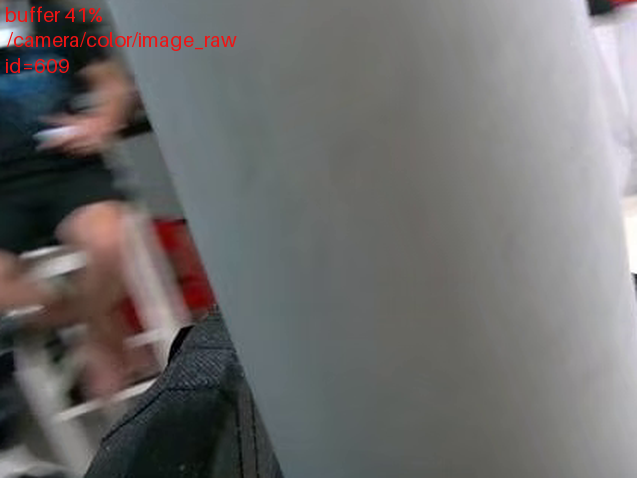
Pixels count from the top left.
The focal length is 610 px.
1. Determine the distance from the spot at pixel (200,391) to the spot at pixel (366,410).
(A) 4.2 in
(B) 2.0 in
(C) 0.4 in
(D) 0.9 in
(D) 0.9 in
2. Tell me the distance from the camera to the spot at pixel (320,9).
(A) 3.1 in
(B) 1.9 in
(B) 1.9 in
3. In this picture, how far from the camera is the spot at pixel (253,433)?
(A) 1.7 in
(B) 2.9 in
(B) 2.9 in
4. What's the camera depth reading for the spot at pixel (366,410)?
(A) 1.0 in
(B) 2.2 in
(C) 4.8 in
(B) 2.2 in
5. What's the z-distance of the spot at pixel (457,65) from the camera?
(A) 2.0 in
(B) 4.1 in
(A) 2.0 in
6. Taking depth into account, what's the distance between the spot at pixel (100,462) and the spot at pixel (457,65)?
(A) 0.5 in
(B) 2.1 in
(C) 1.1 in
(B) 2.1 in
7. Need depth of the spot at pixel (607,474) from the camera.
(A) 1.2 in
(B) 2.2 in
(B) 2.2 in
